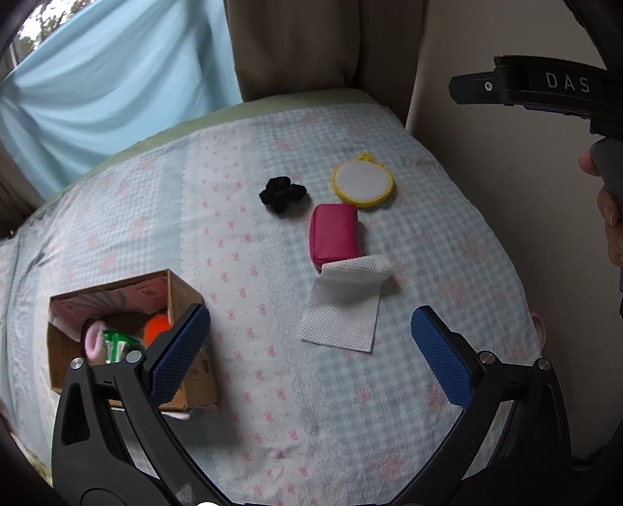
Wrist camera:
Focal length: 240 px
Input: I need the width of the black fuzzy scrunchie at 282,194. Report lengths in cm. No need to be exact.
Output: 5
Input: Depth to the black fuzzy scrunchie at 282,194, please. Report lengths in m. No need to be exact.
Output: 0.38
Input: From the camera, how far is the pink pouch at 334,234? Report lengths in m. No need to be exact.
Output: 0.33
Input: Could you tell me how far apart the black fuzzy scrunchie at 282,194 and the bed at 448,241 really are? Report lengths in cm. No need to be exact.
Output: 29
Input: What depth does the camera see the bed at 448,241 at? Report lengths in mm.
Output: 355
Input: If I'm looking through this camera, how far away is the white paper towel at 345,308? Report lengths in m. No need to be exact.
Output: 0.32
